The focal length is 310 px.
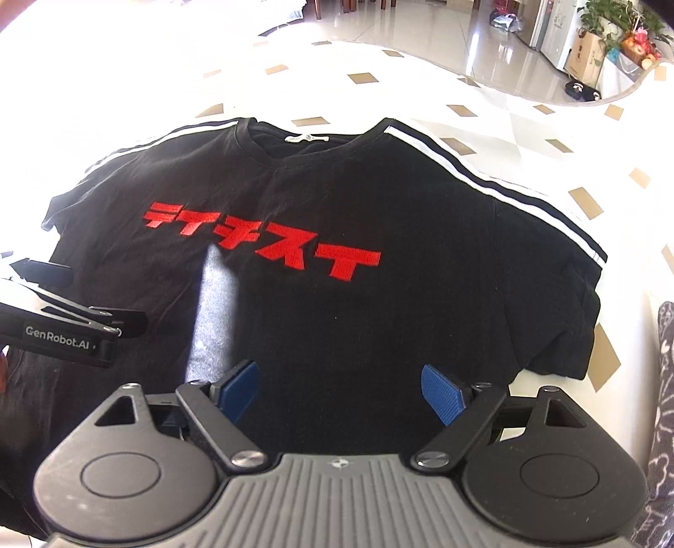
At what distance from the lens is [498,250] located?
0.714ft

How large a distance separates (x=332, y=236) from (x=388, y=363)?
0.328ft

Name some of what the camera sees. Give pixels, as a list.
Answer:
- glossy tiled floor (421, 26)

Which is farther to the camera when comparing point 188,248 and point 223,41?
point 223,41

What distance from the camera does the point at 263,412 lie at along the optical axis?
16.5cm

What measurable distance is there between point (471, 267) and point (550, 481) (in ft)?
0.607

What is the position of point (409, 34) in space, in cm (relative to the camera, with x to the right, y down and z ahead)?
(45.9, -168.9, 150.6)

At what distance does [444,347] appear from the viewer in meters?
0.183

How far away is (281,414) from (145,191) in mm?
252

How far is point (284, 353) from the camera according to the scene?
0.182m

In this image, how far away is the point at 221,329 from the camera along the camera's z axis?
0.191 metres

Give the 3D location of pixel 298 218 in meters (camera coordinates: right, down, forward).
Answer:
(-0.031, -0.057, 0.235)

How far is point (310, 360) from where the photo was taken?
0.181m

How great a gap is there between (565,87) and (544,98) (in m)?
0.247

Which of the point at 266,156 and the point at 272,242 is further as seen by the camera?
the point at 266,156

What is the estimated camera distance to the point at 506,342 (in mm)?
183

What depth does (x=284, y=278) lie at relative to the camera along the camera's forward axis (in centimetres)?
21.0
